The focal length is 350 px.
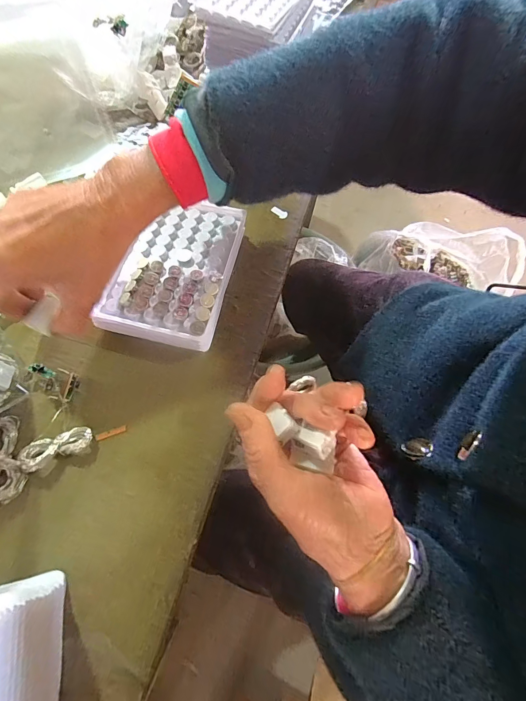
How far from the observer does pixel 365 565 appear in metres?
0.218

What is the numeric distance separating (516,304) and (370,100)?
32.5cm

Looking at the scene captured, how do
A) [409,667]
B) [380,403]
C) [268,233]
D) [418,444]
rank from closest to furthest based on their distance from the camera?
[409,667], [268,233], [418,444], [380,403]

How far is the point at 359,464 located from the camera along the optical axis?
0.817 feet

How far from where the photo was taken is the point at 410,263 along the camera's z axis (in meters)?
0.982

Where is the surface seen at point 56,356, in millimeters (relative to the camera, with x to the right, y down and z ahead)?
(-165, 1, 266)

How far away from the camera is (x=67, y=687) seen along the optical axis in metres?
0.203

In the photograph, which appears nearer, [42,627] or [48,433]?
[42,627]

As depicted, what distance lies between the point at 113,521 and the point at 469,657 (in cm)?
20.8

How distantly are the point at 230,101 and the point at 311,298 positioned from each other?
1.410 ft

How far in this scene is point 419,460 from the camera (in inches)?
13.83

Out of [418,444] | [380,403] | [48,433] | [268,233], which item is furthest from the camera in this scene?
[380,403]

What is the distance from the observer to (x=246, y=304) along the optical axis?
0.968 ft

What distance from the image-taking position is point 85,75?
34.0 cm

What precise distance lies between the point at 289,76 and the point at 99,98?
0.297 metres

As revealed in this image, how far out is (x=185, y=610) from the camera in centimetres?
83.8

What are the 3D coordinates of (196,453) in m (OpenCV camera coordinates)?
(-0.048, 0.067, 0.249)

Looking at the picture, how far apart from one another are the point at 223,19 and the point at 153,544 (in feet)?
1.496

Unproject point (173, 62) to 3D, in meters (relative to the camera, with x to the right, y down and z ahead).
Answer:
(-0.113, -0.366, 0.390)

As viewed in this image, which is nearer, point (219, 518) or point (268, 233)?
point (268, 233)

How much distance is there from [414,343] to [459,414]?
11.0cm

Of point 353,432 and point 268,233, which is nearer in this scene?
point 353,432

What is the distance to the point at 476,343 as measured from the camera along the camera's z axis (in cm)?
39.7
